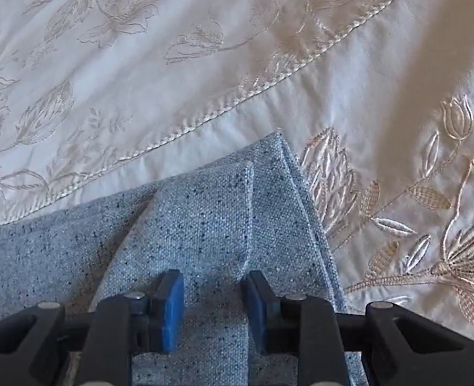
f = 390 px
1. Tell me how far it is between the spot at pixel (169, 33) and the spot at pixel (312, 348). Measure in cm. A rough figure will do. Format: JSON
{"result_cm": 27}
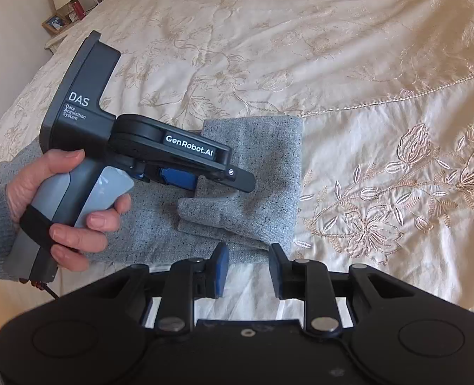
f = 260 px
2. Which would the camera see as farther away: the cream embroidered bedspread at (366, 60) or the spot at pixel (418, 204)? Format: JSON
{"result": "cream embroidered bedspread at (366, 60)"}
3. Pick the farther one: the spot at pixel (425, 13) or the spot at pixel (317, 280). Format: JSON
{"result": "spot at pixel (425, 13)"}
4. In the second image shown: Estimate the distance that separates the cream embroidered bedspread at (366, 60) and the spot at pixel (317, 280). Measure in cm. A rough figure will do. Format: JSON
{"result_cm": 38}
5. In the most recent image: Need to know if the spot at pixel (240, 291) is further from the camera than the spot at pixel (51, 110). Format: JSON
{"result": true}
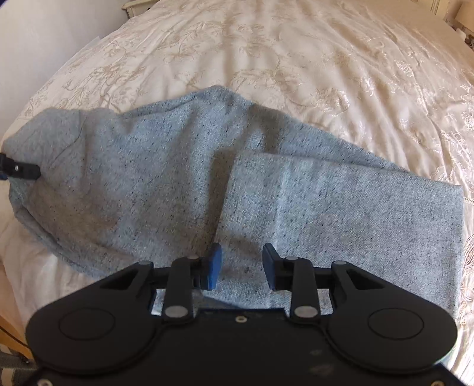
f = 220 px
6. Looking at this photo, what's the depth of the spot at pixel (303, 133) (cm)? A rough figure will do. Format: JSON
{"result_cm": 20}
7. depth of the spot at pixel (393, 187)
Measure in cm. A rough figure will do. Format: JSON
{"result_cm": 17}
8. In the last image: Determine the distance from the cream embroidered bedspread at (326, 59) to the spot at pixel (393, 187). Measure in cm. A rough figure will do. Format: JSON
{"result_cm": 24}
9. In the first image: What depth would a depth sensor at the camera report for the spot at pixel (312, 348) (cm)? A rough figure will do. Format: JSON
{"result_cm": 7}
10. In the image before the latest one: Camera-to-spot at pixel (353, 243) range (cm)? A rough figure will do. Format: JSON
{"result_cm": 21}
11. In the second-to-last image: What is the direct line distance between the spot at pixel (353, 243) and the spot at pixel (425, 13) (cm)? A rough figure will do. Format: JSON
{"result_cm": 45}
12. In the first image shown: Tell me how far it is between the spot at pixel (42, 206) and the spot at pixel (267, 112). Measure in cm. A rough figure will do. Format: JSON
{"result_cm": 15}
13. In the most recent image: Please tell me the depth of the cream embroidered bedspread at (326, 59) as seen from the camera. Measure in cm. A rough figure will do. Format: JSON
{"result_cm": 29}
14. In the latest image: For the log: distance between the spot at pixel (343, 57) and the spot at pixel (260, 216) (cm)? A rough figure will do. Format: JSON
{"result_cm": 32}
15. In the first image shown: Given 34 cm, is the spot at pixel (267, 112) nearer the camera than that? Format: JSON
{"result": true}
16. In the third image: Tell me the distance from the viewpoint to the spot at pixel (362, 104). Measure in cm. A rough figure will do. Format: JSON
{"result_cm": 24}
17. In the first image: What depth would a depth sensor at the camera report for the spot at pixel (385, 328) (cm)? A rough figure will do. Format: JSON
{"result_cm": 8}
